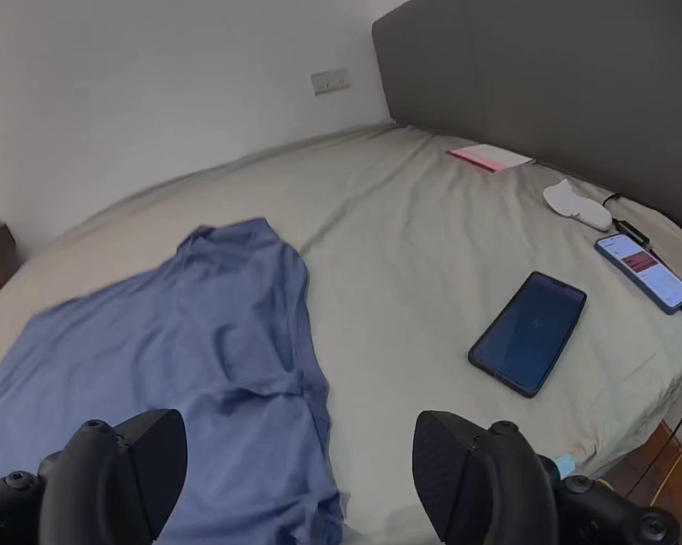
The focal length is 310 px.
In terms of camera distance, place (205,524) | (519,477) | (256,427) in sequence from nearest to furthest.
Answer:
(519,477), (205,524), (256,427)

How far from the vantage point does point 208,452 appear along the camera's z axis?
22.2 centimetres

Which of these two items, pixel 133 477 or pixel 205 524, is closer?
pixel 133 477

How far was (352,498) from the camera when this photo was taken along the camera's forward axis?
0.610 ft

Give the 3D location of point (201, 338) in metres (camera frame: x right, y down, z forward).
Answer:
(-0.165, 0.080, 0.338)

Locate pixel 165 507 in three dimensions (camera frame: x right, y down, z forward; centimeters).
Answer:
(-5.4, 7.6, 6.9)

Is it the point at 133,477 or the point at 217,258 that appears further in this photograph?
the point at 217,258

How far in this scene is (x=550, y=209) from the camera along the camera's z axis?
454 mm

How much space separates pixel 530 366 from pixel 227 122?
4.729 feet

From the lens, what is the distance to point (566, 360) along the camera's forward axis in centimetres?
23.8

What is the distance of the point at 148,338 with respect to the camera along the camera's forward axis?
0.36 meters

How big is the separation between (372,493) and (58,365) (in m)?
0.49

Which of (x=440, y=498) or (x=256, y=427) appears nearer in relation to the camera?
(x=440, y=498)

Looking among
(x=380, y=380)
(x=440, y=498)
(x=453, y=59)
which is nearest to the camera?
(x=440, y=498)

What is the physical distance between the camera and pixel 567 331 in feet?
0.84

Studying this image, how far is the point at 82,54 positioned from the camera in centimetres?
84.0

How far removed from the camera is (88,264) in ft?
2.22

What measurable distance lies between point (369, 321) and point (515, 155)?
659mm

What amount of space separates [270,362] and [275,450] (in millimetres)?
93

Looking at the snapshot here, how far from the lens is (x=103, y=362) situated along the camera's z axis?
333mm

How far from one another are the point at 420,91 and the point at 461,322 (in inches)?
41.03

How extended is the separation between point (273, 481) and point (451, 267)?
0.31 metres

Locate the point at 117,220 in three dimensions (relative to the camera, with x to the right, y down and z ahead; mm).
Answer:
(-883, -218, 1006)
